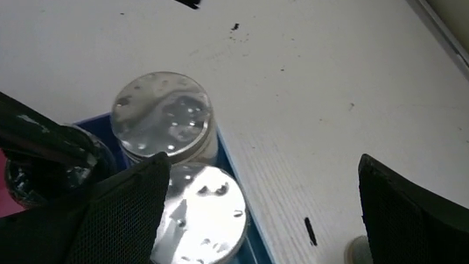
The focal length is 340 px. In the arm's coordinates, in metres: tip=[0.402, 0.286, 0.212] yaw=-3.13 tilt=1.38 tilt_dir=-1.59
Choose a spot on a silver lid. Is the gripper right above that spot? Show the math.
Silver lid: pixel (202, 227)
Where the gripper would land: (241, 239)
Gap right in the picture ≈ -0.026 m
Gap up in the picture ≈ -0.020 m, ignoring height (the point only appears above the landing spot because of the viewpoint)
Picture right, in the arm's axes = (cos(yaw), sin(yaw)) = (cos(-3.13), sin(-3.13)) = (-1.000, -0.012)
Picture up, in the arm's axes = (-sin(yaw), cos(yaw)) = (0.012, -1.000)
Move = gap right × picture right + gap up × picture up = -0.026 × (-1.000, -0.012) + (-0.020) × (0.012, -1.000) = (0.026, 0.020) m
Goal = tip + move = (0.402, 0.286) + (0.026, 0.020) = (0.428, 0.306) m
Distance to move = √(0.026² + 0.020²) = 0.033 m
Lined up (within 0.02 m)? 0.033 ≥ 0.02, so no
